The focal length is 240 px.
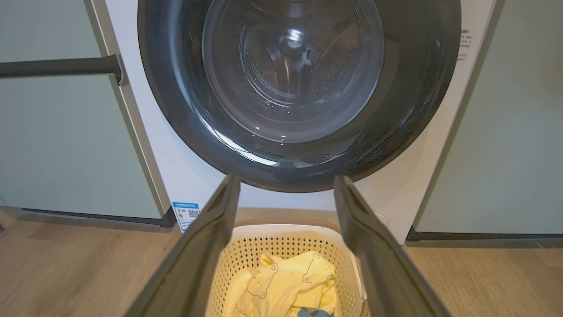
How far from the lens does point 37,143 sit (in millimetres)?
541

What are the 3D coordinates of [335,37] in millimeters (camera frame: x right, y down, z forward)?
(86, -190, 373)

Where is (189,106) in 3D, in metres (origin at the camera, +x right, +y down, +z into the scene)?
(-0.163, -0.091, 0.432)

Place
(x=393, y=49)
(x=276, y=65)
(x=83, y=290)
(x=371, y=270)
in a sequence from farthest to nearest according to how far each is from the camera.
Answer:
(x=83, y=290)
(x=276, y=65)
(x=393, y=49)
(x=371, y=270)

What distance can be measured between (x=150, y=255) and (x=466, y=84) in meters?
0.81

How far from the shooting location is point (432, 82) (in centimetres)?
34.5

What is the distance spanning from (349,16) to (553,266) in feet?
2.65

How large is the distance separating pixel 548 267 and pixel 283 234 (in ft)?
2.26

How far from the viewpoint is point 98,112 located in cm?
48.2

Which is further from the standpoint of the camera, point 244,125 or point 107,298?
point 107,298

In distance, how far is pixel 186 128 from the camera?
1.470 feet

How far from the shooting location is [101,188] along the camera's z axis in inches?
23.91

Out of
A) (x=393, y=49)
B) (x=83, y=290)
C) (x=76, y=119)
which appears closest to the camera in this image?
(x=393, y=49)

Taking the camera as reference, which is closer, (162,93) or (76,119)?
(162,93)

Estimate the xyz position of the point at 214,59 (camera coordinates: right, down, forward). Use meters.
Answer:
(-0.114, -0.169, 0.413)

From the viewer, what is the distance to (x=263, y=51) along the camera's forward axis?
40.5 centimetres

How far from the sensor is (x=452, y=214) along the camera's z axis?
54.9 cm

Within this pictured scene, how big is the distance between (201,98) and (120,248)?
54.3cm

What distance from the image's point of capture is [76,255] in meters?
0.68

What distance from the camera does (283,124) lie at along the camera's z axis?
1.534ft

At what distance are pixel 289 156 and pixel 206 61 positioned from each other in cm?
22.3

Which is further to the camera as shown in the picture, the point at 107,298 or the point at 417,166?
the point at 107,298

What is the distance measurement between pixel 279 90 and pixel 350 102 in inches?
5.04
